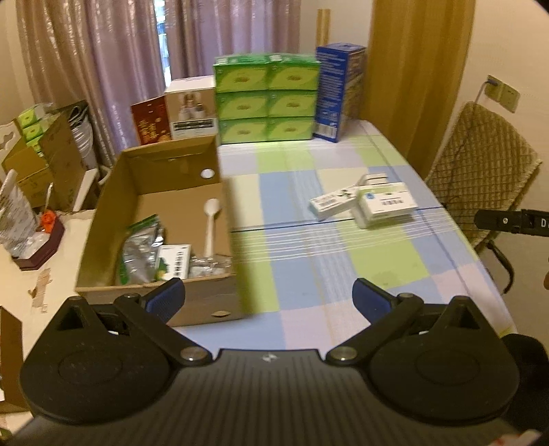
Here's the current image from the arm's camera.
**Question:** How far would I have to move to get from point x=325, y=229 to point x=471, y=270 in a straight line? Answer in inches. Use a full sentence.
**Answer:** The distance separating point x=325, y=229 and point x=471, y=270 is roughly 13.4 in.

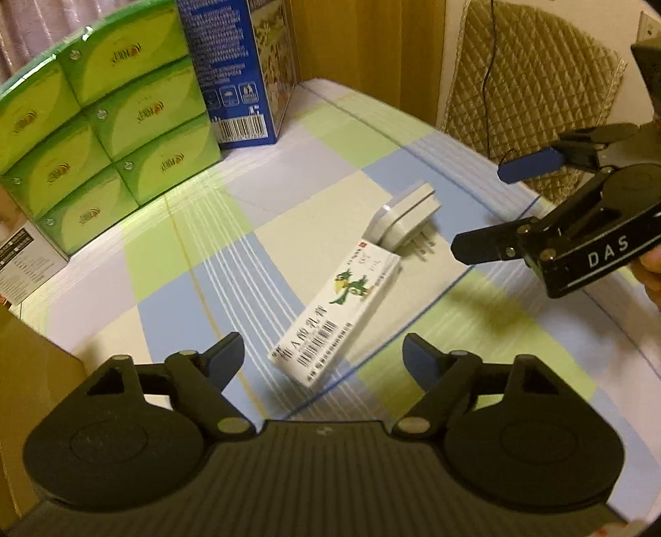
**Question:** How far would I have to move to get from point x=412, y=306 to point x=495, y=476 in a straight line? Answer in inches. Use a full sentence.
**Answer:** The distance separating point x=412, y=306 and point x=495, y=476 is roughly 8.2 in.

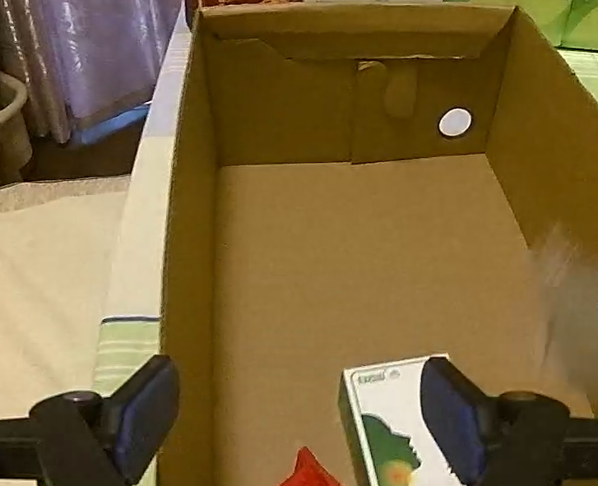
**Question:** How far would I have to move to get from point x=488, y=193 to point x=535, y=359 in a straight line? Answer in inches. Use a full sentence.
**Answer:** The distance separating point x=488, y=193 and point x=535, y=359 is roughly 5.4 in.

